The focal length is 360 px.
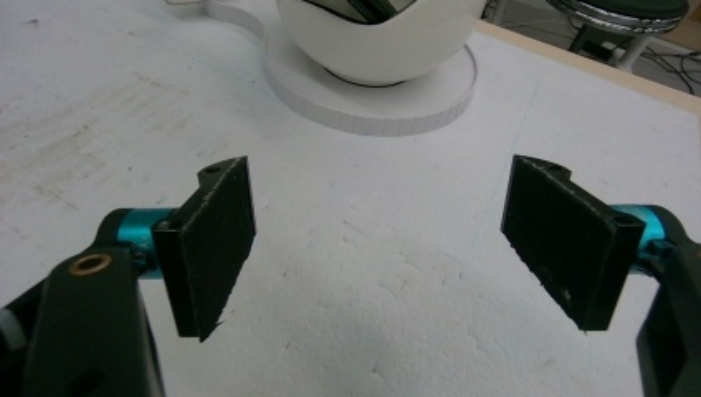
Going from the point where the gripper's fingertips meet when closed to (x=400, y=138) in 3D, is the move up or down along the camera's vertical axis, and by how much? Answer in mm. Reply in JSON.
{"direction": "up", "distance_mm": 46}

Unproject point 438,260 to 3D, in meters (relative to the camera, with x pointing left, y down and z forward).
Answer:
(-0.046, 0.032, 0.185)

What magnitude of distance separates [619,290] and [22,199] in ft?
0.82

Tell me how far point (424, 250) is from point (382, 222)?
0.03 meters

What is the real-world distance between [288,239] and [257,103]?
11.2 centimetres

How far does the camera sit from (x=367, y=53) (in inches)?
8.05

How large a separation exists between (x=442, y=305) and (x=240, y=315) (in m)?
0.09

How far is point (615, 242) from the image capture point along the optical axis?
0.240 feet

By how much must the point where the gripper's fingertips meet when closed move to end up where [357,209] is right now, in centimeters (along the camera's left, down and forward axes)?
(0.4, 0.0, 8.8)

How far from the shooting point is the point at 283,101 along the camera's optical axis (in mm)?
250

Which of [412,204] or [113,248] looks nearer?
[113,248]

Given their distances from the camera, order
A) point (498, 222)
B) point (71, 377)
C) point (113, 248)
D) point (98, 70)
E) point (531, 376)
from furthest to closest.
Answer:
point (98, 70) > point (498, 222) > point (531, 376) > point (113, 248) > point (71, 377)

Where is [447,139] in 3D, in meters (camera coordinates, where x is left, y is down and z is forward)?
(-0.066, -0.039, 0.244)

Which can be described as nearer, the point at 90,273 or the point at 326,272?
the point at 90,273

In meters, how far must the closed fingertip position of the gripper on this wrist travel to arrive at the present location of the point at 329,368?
0.07

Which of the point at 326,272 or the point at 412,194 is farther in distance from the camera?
the point at 412,194

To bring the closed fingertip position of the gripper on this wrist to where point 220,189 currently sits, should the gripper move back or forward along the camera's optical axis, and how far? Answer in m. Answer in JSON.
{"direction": "back", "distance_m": 0.023}

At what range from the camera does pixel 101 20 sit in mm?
295

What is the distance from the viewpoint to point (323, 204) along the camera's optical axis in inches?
7.85

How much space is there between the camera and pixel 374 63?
211 mm

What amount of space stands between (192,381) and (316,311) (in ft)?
0.18

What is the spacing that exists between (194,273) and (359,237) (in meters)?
0.12

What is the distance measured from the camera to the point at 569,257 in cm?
8.5

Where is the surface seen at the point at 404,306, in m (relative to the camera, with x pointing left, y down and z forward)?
(-0.025, 0.051, 0.167)

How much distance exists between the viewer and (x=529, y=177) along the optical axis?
99mm

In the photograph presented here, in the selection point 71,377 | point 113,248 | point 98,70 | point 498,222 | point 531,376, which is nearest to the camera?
point 71,377

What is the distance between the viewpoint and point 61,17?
11.48 inches
